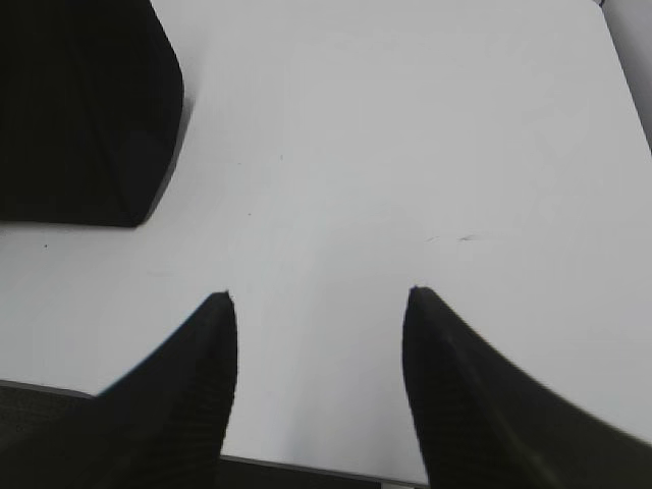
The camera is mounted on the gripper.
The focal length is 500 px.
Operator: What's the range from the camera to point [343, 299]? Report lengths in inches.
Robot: 14.1 in.
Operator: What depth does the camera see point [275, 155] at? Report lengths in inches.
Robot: 16.9 in.
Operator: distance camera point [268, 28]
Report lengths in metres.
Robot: 0.525 m.
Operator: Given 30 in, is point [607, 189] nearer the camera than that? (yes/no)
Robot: Yes.
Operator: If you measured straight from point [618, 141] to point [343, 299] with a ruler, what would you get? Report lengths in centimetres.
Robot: 30.8 cm.
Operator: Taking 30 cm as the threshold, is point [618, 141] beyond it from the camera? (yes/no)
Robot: Yes.
